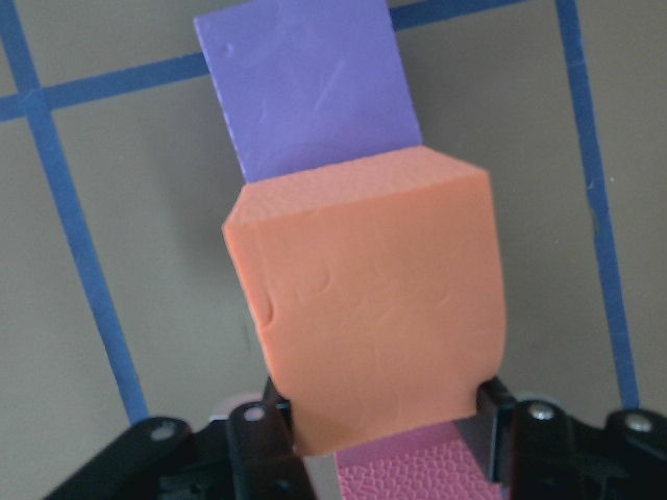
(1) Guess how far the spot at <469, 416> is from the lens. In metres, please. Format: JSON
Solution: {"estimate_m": 0.131}
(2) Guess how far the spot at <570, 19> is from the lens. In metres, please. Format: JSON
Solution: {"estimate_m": 0.224}
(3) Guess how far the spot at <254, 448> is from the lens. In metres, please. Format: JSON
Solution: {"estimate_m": 0.095}
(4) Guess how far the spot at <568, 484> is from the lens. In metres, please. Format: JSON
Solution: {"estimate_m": 0.079}
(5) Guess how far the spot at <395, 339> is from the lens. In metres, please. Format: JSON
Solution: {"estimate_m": 0.117}
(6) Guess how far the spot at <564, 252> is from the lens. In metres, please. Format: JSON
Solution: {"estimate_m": 0.239}
